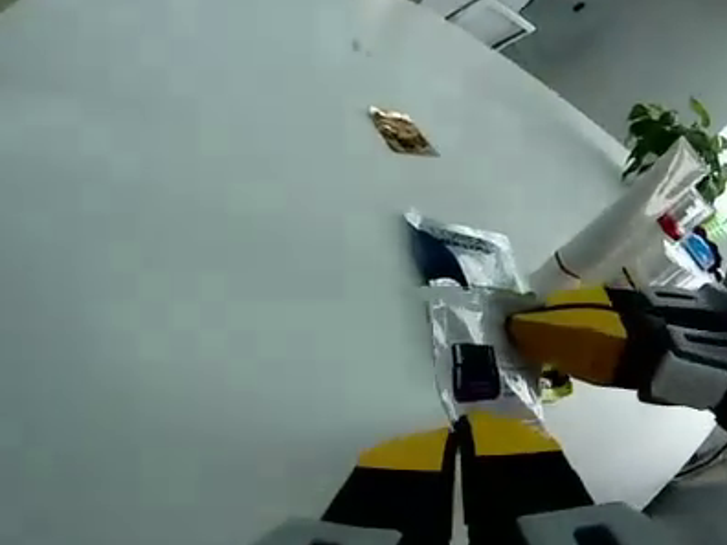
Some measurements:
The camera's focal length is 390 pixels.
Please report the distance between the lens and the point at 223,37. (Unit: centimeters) 33.1 centimeters.
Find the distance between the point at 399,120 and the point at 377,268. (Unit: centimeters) 21.6 centimeters.
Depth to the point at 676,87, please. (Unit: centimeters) 175.3 centimeters.
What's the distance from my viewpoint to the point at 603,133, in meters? 1.244 meters.
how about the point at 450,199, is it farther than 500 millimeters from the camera No.
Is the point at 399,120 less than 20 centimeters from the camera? No.
